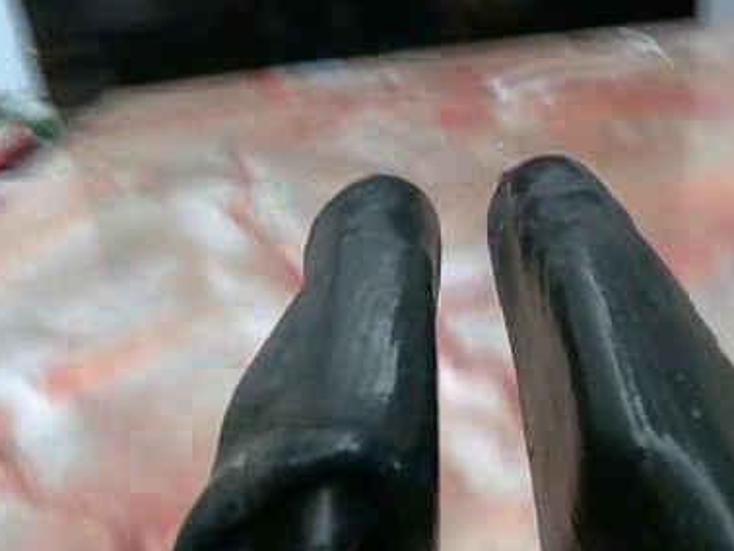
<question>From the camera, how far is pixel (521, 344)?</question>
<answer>Approx. 3.3 inches.</answer>
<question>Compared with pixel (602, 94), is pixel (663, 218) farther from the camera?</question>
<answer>No.</answer>
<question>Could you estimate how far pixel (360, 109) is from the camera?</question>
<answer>Approx. 29.1 inches.</answer>
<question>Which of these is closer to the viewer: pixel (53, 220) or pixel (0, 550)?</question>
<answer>Pixel (0, 550).</answer>
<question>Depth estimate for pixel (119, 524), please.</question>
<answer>Approx. 10.6 inches.</answer>
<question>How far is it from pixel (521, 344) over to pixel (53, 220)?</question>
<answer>Approx. 21.0 inches.</answer>
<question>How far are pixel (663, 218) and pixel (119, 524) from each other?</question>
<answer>Approx. 12.4 inches.</answer>
